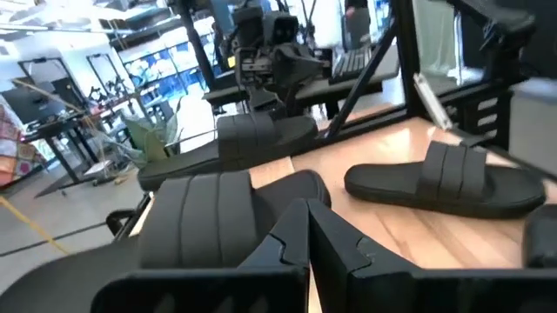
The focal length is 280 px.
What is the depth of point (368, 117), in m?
0.745
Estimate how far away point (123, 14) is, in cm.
433.1
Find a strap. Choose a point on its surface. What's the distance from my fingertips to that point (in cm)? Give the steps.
Where the fingertips would meet: at (306, 208), depth ≈ 11.0 cm
Strap: at (246, 130), depth ≈ 35.4 cm
Forward = object depth - fingertip depth = 35.4 - 11.0 = 24.4 cm
Right of the fingertips ≈ -5.3 cm
Down from the fingertips ≈ -5.5 cm
Total distance = sqrt(forward^2 + right^2 + down^2) = sqrt(24.4^2 + (-5.3)^2 + (-5.5)^2) = 25.6 cm
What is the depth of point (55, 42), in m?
4.228
